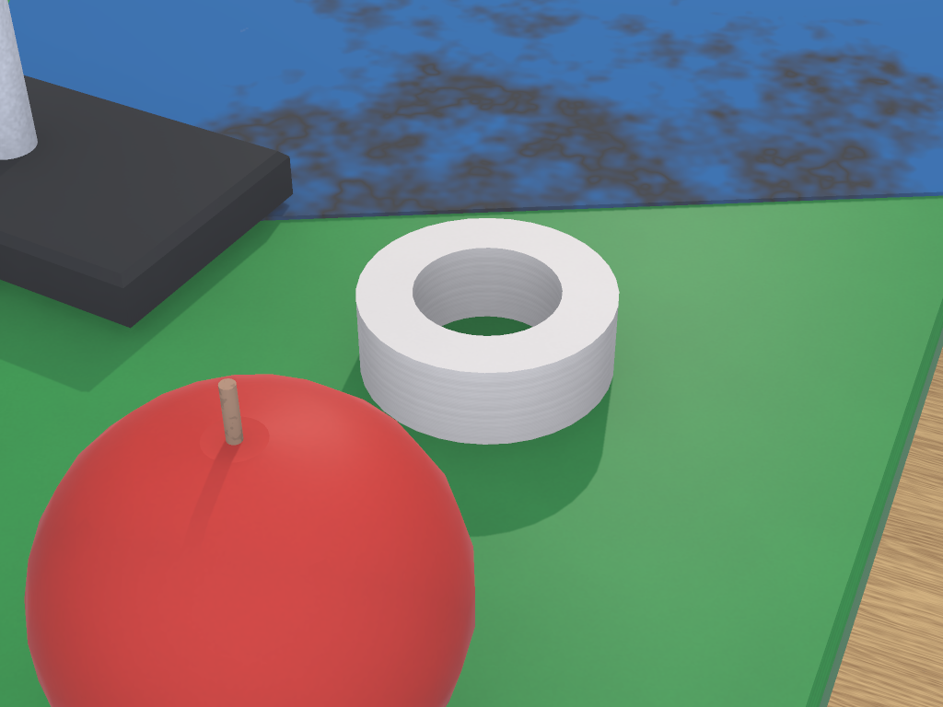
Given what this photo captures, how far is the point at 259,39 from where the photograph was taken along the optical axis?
44.5 cm

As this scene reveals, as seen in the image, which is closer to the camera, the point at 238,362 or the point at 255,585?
the point at 255,585

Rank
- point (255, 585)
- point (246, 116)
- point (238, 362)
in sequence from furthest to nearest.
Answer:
point (246, 116) → point (238, 362) → point (255, 585)

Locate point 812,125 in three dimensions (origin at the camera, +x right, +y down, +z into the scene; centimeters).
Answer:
(9.4, -6.3, 40.3)

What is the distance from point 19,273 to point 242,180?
56 mm

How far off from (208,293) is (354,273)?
35 mm

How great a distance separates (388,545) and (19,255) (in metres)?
0.17

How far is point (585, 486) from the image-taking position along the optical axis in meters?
0.29

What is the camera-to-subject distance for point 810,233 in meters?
0.36

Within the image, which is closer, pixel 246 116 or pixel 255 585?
pixel 255 585

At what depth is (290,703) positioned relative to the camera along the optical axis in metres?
0.20

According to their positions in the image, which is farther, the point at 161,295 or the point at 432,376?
the point at 161,295

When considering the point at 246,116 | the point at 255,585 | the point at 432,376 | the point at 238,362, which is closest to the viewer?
the point at 255,585

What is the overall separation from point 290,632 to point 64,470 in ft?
0.39

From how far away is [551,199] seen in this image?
1.227ft

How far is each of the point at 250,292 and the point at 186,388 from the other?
0.12 meters

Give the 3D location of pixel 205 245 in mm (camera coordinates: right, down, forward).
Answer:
(-62, -25, 345)

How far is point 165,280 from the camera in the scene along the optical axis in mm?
335

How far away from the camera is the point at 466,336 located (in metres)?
0.30

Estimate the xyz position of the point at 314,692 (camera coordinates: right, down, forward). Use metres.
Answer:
(-0.021, 0.046, 0.197)

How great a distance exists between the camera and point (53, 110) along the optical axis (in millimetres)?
380

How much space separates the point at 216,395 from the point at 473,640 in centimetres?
7.3

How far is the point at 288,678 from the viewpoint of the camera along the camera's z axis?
0.20m
